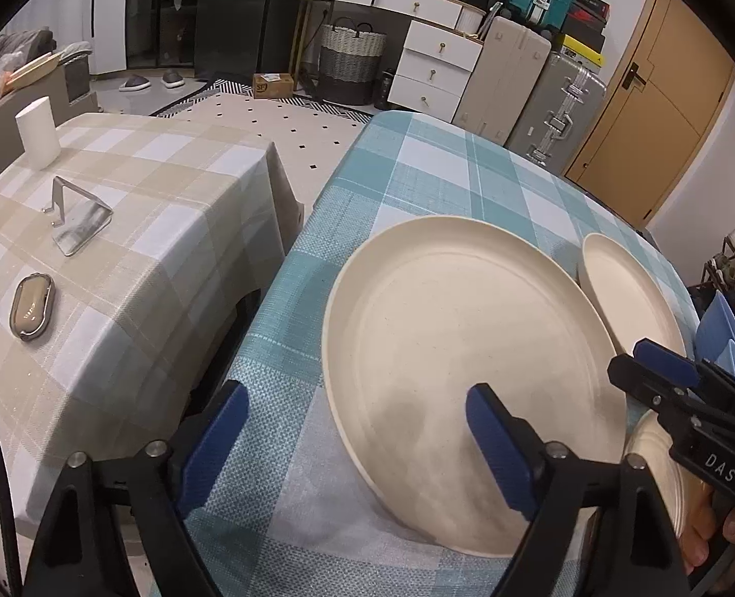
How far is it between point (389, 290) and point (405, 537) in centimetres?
15.1

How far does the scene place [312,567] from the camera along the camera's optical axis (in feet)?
0.326

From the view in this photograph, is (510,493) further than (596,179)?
No

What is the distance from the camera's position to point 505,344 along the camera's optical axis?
0.667 feet

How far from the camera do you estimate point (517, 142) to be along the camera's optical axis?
1.743 meters

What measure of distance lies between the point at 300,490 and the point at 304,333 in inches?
3.40

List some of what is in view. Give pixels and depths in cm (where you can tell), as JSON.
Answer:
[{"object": "teal checked cloth", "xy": [416, 184], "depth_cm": 30.0}, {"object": "beige table", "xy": [161, 209], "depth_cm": 34.0}, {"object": "white cup", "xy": [37, 133]}, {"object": "big cream plate", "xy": [466, 346], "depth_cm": 19.4}]

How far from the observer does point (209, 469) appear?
0.074 metres

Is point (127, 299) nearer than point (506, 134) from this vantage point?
Yes

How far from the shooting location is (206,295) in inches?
16.28

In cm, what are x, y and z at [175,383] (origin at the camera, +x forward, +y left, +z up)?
(38.1, 28.4, -12.5)

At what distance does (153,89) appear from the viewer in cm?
174.4

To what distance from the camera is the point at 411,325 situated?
0.636 feet

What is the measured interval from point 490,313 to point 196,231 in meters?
0.349

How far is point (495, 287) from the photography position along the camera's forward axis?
23.6cm

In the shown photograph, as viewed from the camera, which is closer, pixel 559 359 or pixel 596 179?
pixel 559 359

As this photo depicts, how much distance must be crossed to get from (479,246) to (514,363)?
103 mm

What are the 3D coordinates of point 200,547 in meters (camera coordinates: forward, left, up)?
(0.090, 0.075, -0.114)
